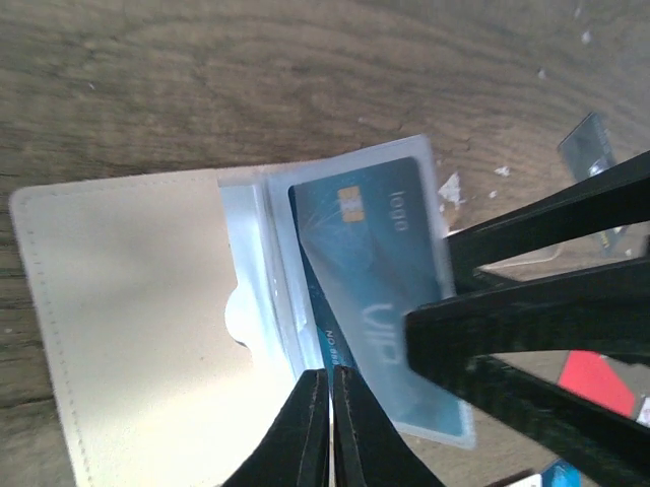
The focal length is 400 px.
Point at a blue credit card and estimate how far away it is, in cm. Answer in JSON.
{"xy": [360, 218], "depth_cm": 11.7}
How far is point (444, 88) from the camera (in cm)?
20.0
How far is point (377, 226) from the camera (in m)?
0.11
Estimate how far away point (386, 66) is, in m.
0.18
